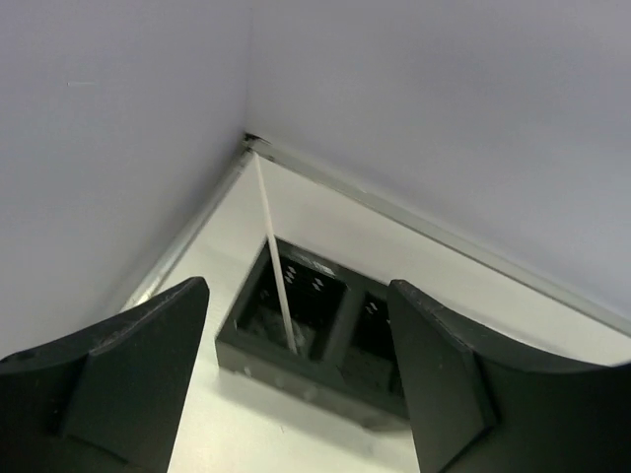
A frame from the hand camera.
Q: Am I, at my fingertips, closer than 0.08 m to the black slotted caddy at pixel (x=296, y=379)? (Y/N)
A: N.
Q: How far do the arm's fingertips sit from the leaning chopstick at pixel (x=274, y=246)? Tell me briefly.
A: 0.193 m in a straight line.
